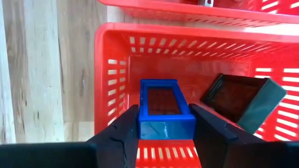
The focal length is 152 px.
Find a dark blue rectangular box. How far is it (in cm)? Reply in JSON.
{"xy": [164, 108], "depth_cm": 10.0}
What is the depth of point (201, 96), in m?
0.15
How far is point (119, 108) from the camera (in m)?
0.12
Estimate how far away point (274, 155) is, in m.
0.04
